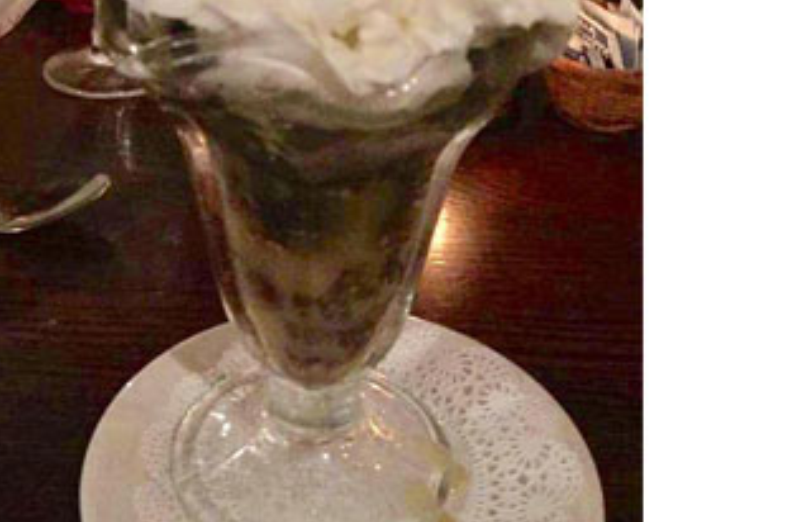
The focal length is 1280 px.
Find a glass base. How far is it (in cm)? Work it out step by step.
Location: (312, 472)
Endpoints: (170, 462), (462, 480)
Span in the image = sqrt((462 - 170)**2 + (480 - 462)**2) = 293 px
Physical span ~ 8.5 cm
Distance = focal length * physical span / span in the image = 1280 * 8.5 / 293 = 37.1 cm
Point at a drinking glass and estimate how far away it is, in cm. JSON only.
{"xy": [315, 277], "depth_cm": 33.4}
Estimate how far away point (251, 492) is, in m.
0.36
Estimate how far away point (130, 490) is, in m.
0.36
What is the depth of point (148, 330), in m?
0.42
